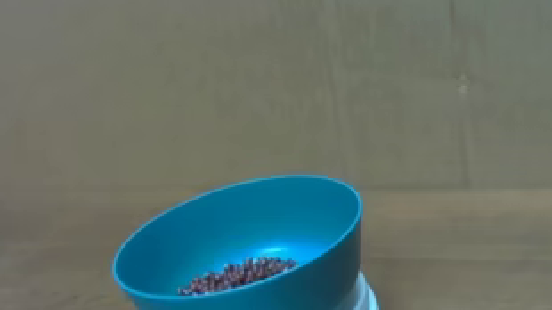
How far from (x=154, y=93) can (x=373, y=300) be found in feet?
1.545

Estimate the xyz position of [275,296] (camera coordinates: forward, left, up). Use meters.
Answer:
(0.325, 0.000, -0.080)

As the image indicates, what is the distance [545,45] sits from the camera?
0.536 m

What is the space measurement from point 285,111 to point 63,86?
0.339 meters

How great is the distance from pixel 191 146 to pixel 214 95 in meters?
0.087

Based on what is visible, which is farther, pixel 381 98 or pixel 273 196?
pixel 381 98

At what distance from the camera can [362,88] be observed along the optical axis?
0.647 meters

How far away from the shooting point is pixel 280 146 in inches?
28.61

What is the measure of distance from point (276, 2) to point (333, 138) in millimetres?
162

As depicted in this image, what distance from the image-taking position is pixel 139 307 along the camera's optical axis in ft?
1.159

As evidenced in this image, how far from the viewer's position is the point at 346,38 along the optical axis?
25.03 inches

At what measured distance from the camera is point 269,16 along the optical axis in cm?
66.9

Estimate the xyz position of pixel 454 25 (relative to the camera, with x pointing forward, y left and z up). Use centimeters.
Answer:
(57.4, -18.1, 13.0)

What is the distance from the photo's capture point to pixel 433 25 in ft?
1.919

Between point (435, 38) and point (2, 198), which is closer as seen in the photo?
point (435, 38)

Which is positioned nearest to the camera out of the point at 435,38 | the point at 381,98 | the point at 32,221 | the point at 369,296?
the point at 369,296

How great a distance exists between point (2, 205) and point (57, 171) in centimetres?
9.9

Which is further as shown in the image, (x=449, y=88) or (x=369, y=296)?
(x=449, y=88)

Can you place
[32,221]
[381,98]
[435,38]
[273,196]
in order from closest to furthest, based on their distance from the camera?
[273,196] < [435,38] < [381,98] < [32,221]

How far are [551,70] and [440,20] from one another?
0.121 metres

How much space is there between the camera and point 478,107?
590 millimetres

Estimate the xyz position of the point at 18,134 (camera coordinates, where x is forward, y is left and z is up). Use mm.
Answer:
(943, 374, 27)

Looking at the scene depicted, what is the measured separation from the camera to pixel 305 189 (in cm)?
45.5
